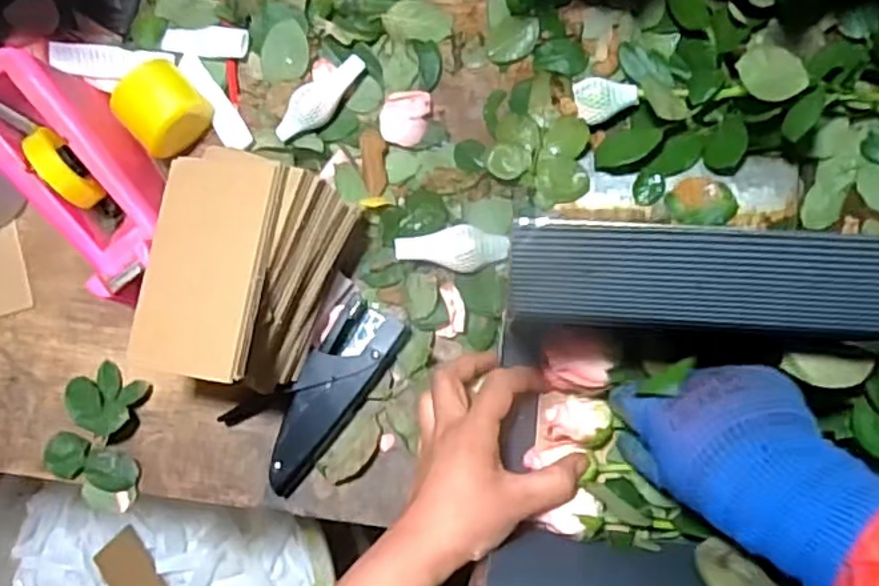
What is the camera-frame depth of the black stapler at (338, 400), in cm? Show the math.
Edges: (397, 317), (272, 490)
True size across the line of sight ≈ 15.6 cm
Size in the image = √((397 − 272)² + (490 − 317)²) = 213 px
Focal length ≈ 740 px
Depth = focal length × true size ÷ size in the image = 740 × 15.6 ÷ 213 = 54.2 cm
